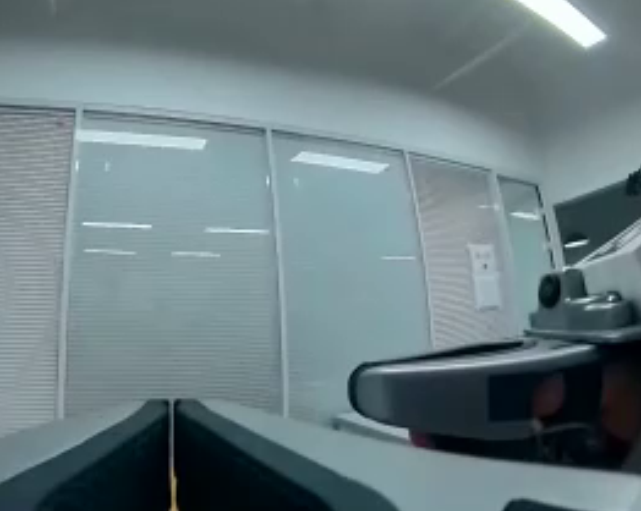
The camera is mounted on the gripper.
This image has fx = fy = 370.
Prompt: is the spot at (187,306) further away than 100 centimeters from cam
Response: yep

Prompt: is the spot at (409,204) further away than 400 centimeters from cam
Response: nope

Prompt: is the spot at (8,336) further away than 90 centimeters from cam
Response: yep

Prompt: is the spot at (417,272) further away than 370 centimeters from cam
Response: nope

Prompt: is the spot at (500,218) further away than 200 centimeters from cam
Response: yep

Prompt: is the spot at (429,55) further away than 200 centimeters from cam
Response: yep

